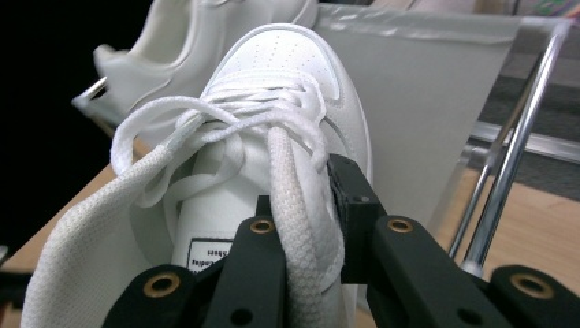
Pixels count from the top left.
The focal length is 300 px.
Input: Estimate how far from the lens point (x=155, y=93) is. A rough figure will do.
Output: ~227 millimeters.
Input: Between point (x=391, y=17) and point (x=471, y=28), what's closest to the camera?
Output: Point (x=471, y=28).
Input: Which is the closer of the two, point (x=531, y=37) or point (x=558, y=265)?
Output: Point (x=531, y=37).
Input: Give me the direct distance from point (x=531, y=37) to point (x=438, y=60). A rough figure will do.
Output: ~84 millimeters.
